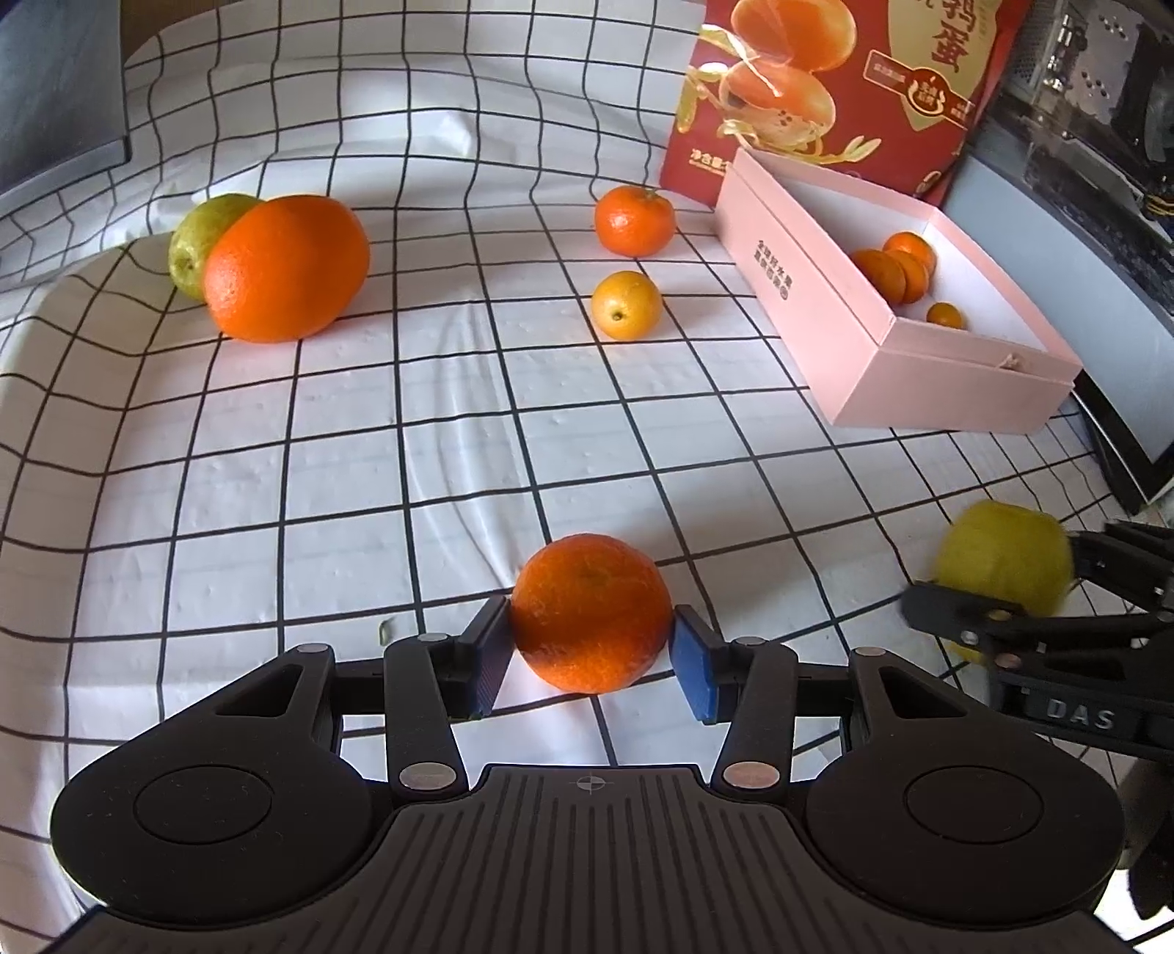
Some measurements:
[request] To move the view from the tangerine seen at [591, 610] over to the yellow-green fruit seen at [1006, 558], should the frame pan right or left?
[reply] right
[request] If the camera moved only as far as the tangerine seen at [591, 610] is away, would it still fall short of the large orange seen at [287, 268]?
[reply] yes
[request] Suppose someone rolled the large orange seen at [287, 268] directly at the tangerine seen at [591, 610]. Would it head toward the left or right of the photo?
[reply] right
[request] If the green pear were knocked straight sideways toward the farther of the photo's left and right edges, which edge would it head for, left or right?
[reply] right
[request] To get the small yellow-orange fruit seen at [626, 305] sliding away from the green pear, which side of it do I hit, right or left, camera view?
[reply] left
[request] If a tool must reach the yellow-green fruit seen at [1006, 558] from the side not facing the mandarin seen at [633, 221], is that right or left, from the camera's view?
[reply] right
